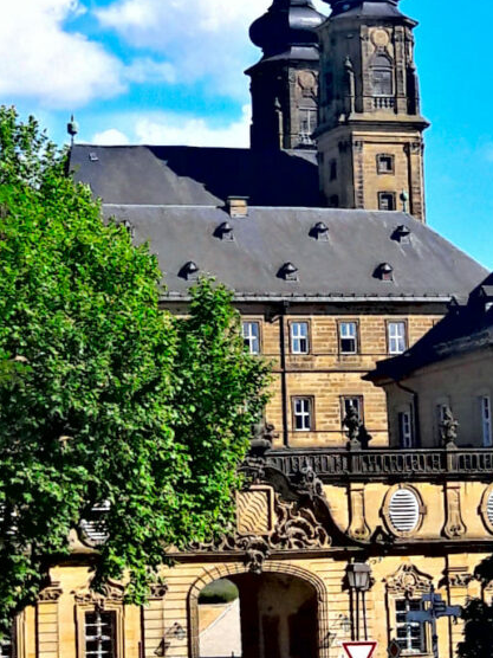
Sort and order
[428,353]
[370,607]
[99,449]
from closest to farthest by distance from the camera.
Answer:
1. [99,449]
2. [370,607]
3. [428,353]

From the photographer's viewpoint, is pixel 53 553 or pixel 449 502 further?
pixel 449 502

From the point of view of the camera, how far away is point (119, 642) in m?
52.2

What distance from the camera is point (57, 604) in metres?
51.6

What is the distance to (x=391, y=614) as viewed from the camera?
54.7m

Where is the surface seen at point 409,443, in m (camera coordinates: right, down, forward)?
(6.94, 4.85, 75.24)

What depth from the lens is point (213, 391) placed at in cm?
4495

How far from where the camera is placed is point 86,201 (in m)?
45.7

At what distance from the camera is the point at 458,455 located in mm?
56593

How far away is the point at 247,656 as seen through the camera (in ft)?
201

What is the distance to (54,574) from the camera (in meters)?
51.7

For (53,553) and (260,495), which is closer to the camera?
(53,553)

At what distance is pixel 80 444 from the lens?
37.4 m

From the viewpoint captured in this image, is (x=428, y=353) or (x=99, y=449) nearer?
(x=99, y=449)

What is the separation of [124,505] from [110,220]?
11557mm

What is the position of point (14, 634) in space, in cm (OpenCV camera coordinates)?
(-670, 883, 5117)

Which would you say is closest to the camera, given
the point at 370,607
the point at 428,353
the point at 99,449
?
the point at 99,449

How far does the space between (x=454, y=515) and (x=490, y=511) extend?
1.19 meters

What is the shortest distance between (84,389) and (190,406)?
21.4ft

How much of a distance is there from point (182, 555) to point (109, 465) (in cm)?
1431

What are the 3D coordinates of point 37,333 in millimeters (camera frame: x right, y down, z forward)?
(-4417, 87, 37231)

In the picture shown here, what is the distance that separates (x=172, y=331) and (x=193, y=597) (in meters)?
11.9

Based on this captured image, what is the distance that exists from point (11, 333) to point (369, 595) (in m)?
21.0
